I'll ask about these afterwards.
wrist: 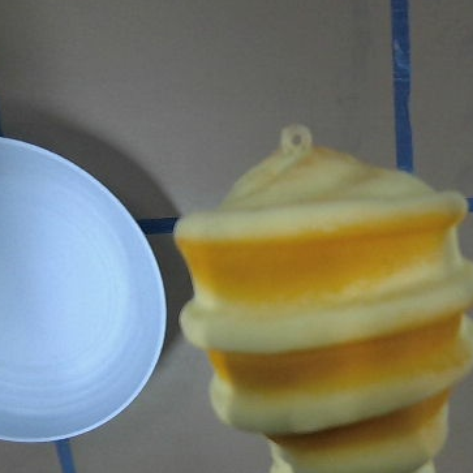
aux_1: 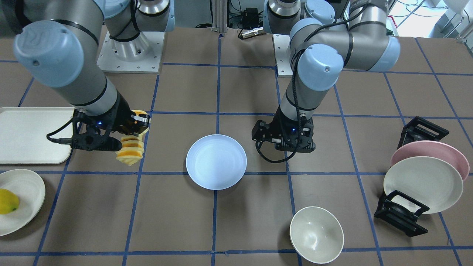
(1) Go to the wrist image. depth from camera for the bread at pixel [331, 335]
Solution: around 0.099m
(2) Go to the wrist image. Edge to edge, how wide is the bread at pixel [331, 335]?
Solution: around 0.055m
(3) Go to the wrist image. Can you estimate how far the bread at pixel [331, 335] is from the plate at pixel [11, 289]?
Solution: around 0.352m
